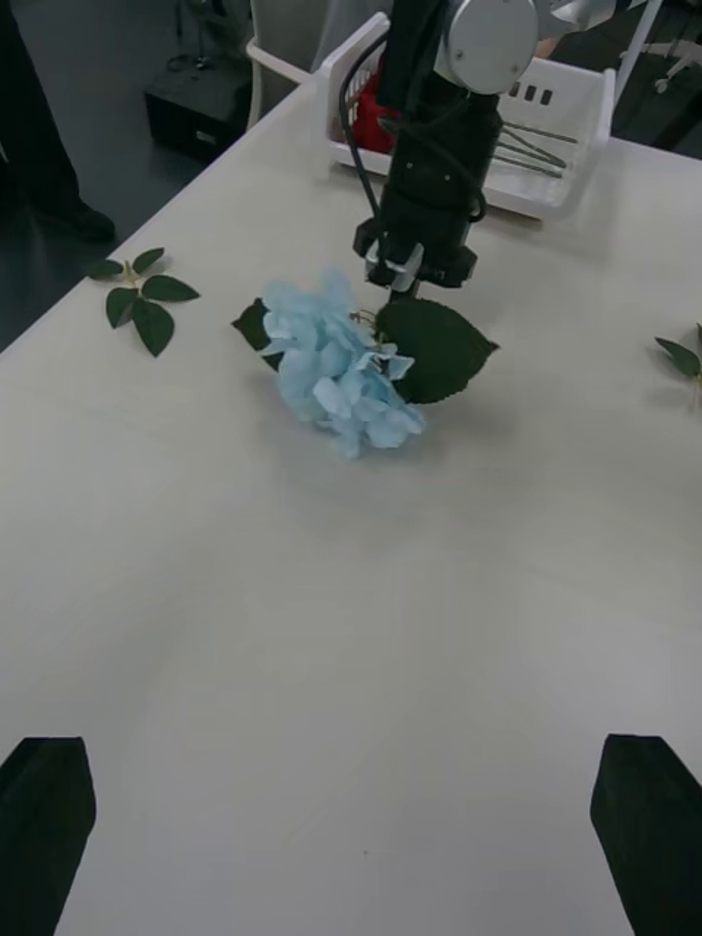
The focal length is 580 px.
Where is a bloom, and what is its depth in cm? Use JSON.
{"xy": [325, 369], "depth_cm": 44.7}
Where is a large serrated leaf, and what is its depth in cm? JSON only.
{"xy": [445, 353], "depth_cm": 44.2}
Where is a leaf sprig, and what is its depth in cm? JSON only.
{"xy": [152, 323], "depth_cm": 56.5}
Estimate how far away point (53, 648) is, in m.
0.379
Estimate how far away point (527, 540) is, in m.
0.469
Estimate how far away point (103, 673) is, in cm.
37.3
